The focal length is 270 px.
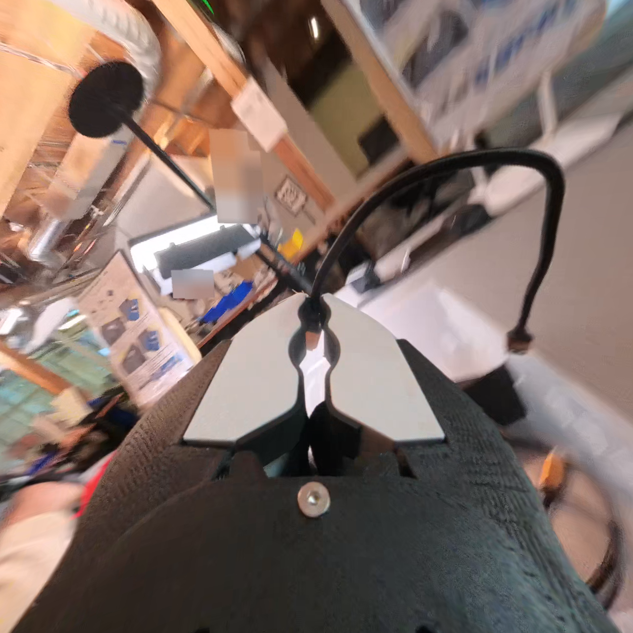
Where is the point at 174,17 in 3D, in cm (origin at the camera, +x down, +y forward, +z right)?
(-231.5, 205.5, -109.6)

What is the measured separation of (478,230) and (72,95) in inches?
63.97

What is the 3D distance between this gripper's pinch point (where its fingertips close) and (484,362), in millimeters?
289

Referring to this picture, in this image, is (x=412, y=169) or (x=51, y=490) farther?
(x=51, y=490)

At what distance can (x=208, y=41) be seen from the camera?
2.128 m

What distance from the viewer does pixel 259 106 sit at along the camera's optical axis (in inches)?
91.43

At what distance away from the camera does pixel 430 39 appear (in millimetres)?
483

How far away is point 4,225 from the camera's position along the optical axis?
3625mm

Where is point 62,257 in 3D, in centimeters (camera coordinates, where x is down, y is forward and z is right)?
(-93.5, 419.6, -400.8)

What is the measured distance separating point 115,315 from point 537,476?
108.5 cm

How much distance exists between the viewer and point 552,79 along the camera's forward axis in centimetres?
287.8

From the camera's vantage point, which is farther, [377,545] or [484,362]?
[484,362]

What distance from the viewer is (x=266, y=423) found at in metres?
0.067

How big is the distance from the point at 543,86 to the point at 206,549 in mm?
793

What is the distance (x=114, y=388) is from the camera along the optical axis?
15.535 ft

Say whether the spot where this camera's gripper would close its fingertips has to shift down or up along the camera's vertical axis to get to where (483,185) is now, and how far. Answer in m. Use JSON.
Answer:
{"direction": "up", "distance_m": 0.291}

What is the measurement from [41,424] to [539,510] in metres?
3.830

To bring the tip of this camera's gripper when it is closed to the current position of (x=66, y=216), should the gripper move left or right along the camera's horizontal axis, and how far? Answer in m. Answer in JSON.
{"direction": "left", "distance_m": 2.933}

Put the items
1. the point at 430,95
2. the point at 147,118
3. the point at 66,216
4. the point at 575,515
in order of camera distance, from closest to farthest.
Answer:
the point at 575,515 < the point at 430,95 < the point at 66,216 < the point at 147,118

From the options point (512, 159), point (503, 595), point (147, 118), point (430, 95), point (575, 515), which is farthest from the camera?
point (147, 118)

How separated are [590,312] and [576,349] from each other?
52 millimetres

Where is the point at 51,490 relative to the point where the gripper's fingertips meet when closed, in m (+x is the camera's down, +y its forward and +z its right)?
(0.365, 0.399, -0.541)

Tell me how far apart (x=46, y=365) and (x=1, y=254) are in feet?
6.248

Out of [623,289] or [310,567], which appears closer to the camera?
[310,567]

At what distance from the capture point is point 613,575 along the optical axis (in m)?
0.166

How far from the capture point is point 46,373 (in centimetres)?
402.2

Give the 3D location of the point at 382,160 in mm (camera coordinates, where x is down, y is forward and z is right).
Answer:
(-1308, 2225, 551)
